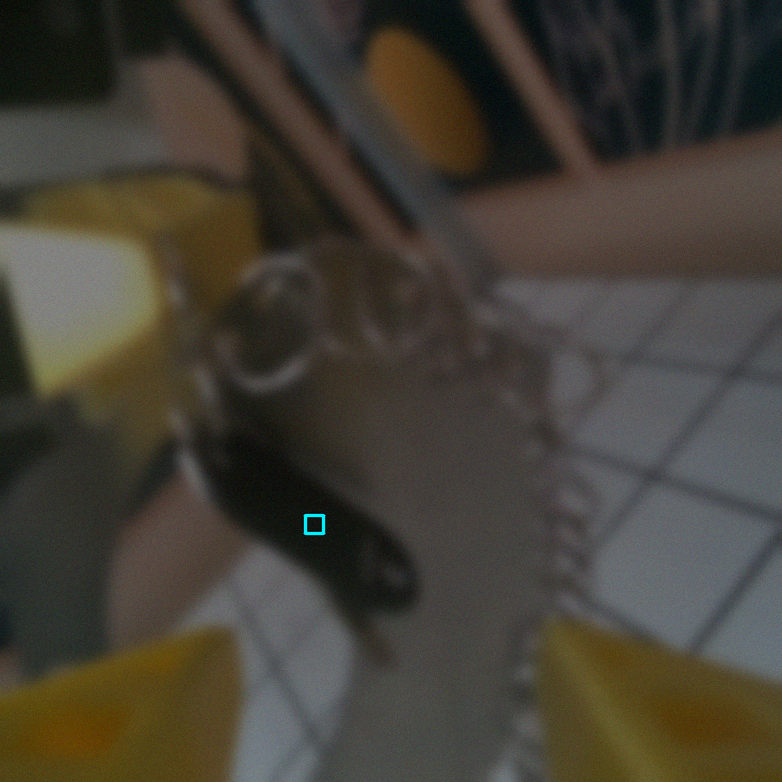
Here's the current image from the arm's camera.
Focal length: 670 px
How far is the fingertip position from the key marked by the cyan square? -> ~1.2 in
